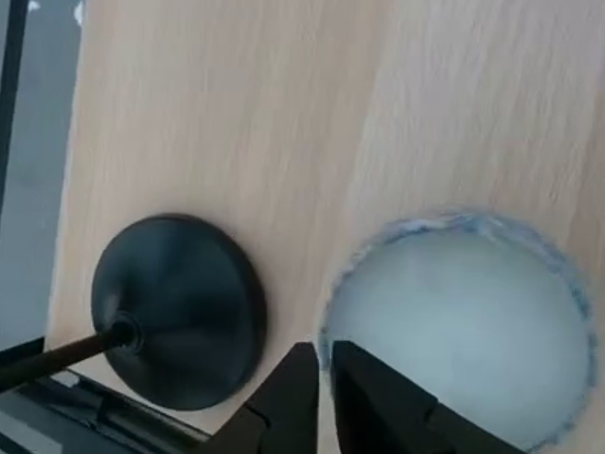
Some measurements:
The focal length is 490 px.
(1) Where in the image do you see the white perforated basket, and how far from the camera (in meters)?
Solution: I'd need a view that shows the white perforated basket, and this one doesn't.
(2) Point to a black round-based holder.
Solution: (180, 312)
